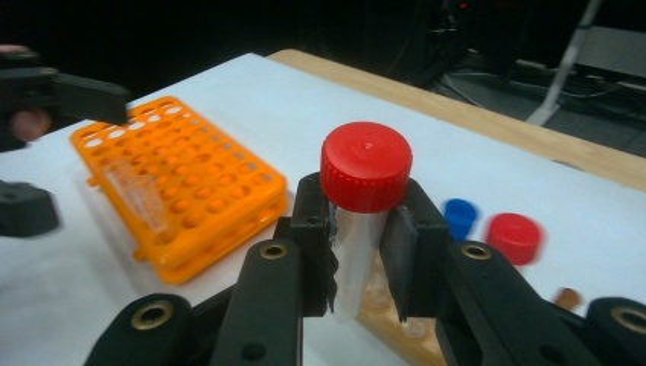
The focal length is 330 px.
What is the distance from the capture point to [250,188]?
282mm

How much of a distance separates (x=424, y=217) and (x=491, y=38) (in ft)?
6.507

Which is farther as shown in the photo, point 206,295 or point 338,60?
point 338,60

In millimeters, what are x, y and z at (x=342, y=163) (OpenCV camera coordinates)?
(4, -4, 74)

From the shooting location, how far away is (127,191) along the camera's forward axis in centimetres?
22.2

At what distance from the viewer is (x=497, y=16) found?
1.623 m

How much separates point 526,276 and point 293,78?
433mm

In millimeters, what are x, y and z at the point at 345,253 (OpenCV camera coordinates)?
(6, 19, 90)

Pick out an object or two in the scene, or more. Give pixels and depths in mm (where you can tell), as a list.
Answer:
- uncapped clear tube (139, 192)
- red cap (366, 162): 74 mm
- orange rack (189, 200): 276 mm

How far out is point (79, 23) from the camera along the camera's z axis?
35.20 inches

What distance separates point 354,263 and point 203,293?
21.2 cm

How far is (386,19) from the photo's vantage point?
145.7 cm

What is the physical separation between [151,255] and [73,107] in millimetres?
109

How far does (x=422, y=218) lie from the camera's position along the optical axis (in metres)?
0.074

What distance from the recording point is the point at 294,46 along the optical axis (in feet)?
5.501

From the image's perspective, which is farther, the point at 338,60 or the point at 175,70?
the point at 338,60

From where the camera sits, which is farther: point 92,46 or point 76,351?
point 92,46

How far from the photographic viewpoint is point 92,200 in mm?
353
